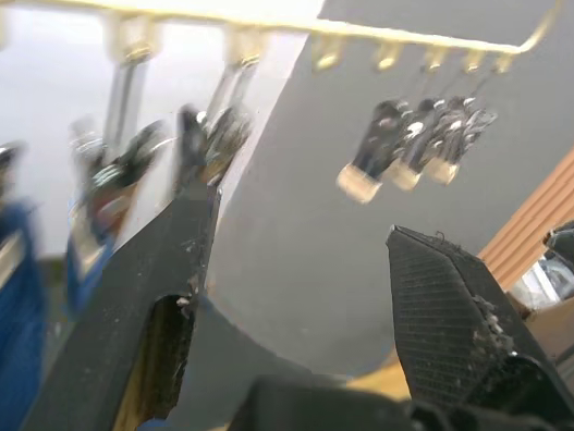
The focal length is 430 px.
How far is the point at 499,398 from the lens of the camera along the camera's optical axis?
0.216ft

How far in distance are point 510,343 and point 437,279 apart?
1.9 centimetres

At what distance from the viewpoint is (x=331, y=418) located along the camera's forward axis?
4.4 cm

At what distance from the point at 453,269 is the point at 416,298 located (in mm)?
11

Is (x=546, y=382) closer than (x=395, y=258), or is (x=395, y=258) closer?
(x=546, y=382)

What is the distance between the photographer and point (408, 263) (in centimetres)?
9.5

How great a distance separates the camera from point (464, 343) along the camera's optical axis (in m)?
0.071

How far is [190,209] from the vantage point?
84 mm

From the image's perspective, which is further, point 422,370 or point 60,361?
point 422,370

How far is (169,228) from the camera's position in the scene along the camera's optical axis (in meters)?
0.078

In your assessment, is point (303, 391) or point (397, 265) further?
point (397, 265)

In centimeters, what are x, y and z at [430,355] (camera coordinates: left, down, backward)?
(-2.6, 2.5, -7.8)

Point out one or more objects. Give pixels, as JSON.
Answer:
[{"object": "clip", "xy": [212, 140]}]

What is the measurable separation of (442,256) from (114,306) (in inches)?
2.39

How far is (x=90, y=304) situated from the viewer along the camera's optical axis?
2.45 inches

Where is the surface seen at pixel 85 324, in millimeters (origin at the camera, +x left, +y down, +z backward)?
(28, 15, -59)

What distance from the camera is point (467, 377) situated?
0.069 metres
